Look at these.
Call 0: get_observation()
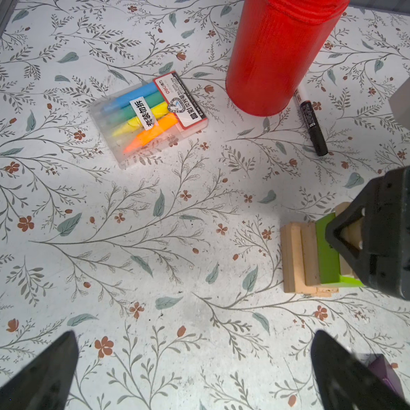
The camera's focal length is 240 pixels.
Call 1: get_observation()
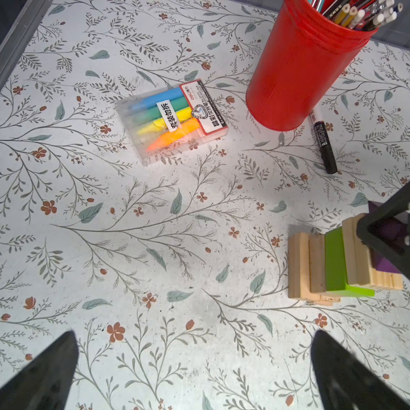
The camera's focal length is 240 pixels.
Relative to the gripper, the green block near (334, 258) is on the right.
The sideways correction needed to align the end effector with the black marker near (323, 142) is 21 cm right.
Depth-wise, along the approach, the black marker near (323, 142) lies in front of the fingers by 31 cm.
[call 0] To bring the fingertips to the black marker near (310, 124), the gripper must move 18 cm right, 4 cm up and 30 cm forward.
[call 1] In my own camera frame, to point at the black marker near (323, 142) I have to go up.
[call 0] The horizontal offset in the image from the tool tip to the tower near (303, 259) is 12 cm right.
